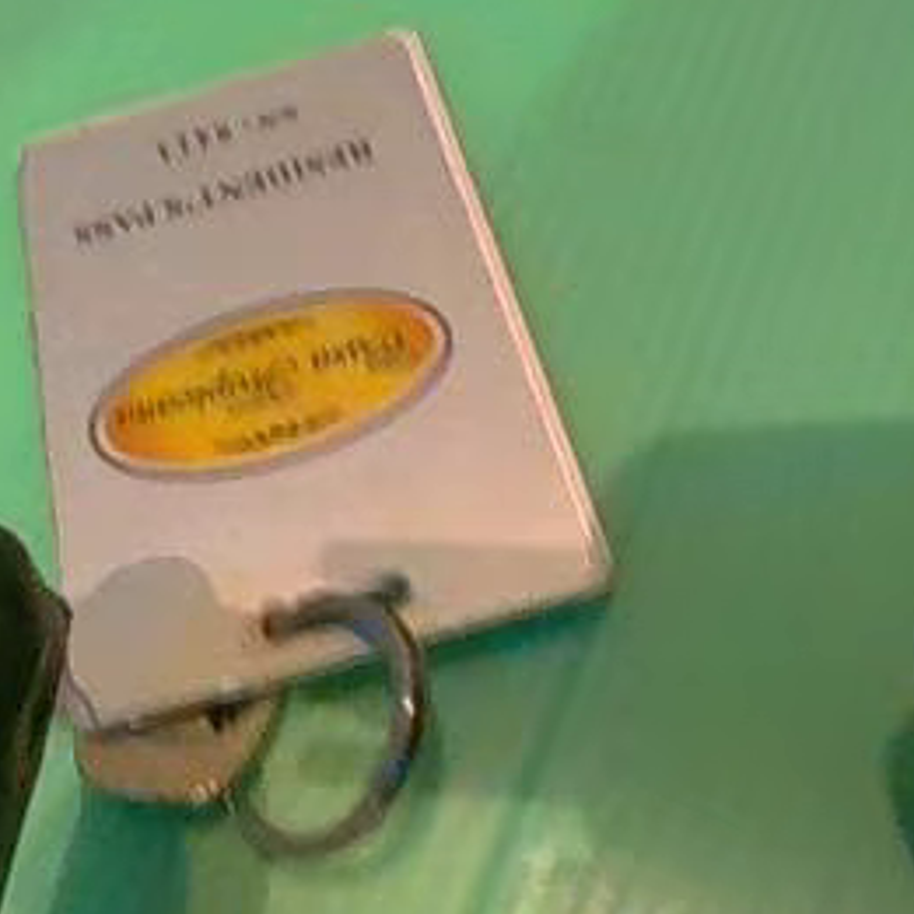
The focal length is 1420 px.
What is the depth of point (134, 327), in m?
0.14
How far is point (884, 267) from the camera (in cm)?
13.2
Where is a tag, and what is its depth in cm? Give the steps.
Position in the image: (295, 393)
Edge pixels: (47, 445), (514, 308)
Size in pixels = sqrt((514 - 47)^2 + (445 - 308)^2) = 487 px
Physical size: about 4.6 cm
Depth = focal length * physical size / size in pixels = 1420 * 4.6 / 487 = 13.4 cm
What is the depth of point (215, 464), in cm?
13.0
